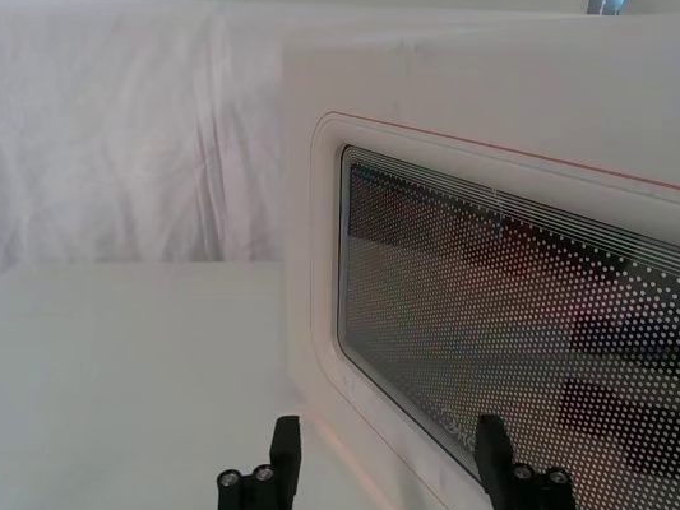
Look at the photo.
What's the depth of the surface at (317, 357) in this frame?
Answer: 330 millimetres.
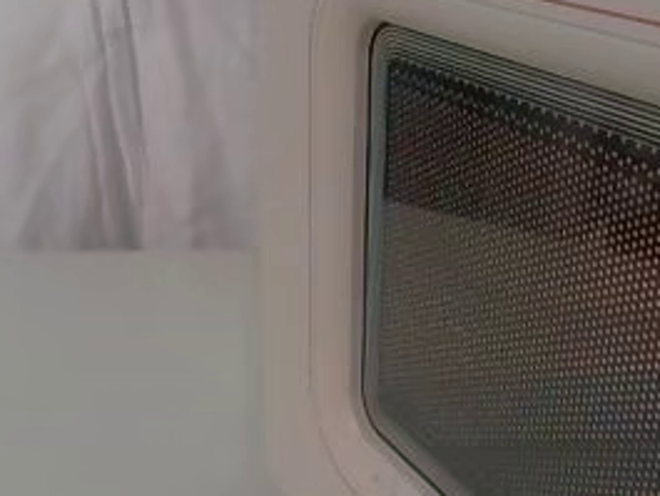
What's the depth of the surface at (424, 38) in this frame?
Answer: 242 millimetres.
